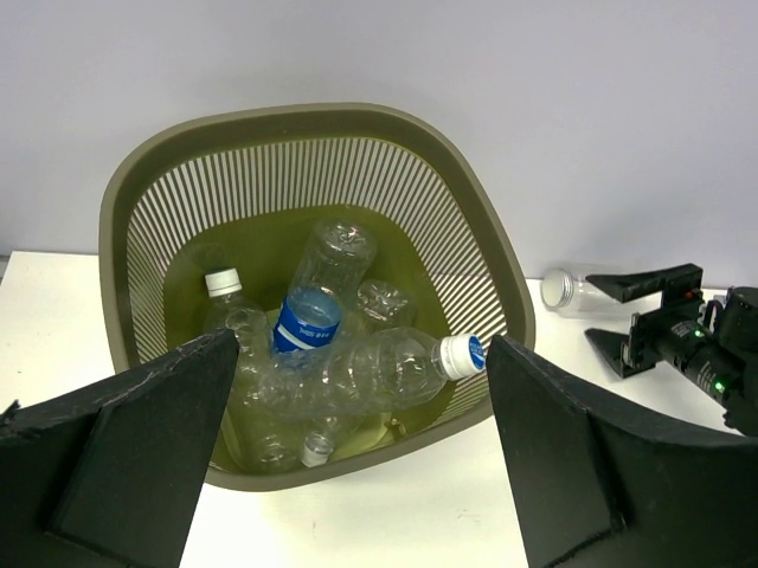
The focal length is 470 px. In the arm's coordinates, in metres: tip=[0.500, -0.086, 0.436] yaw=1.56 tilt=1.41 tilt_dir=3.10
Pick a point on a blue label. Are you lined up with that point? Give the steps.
Blue label: at (296, 334)
Spot straight below the gripper: (293, 490)
Error right in the image ≈ -0.015 m
Error up in the image ≈ 0.131 m
Image right, in the arm's axes = (cos(yaw), sin(yaw)) = (cos(1.56), sin(1.56)) = (0.011, 1.000)
Image up, in the arm's axes = (-sin(yaw), cos(yaw)) = (-1.000, 0.011)
Move = error right × image right + error up × image up = -0.015 × (0.011, 1.000) + 0.131 × (-1.000, 0.011) = (-0.131, -0.014) m
New position = tip + move = (0.500, -0.086) + (-0.131, -0.014) = (0.369, -0.100) m
Length of the move = √((-0.131)² + (-0.014)²) = 0.132 m
Lined up (within 0.02 m)? 0.132 ≥ 0.02, so no
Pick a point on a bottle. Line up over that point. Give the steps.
Bottle: at (340, 249)
Spot straight below the gripper: (293, 490)
Error right in the image ≈ 0.014 m
Error up in the image ≈ 0.178 m
Image right, in the arm's axes = (cos(yaw), sin(yaw)) = (cos(1.56), sin(1.56)) = (0.011, 1.000)
Image up, in the arm's axes = (-sin(yaw), cos(yaw)) = (-1.000, 0.011)
Move = error right × image right + error up × image up = 0.014 × (0.011, 1.000) + 0.178 × (-1.000, 0.011) = (-0.178, 0.016) m
New position = tip + move = (0.500, -0.086) + (-0.178, 0.016) = (0.322, -0.070) m
Length of the move = √((-0.178)² + 0.016²) = 0.179 m
Lined up already (within 0.02 m)? 0.179 ≥ 0.02, so no
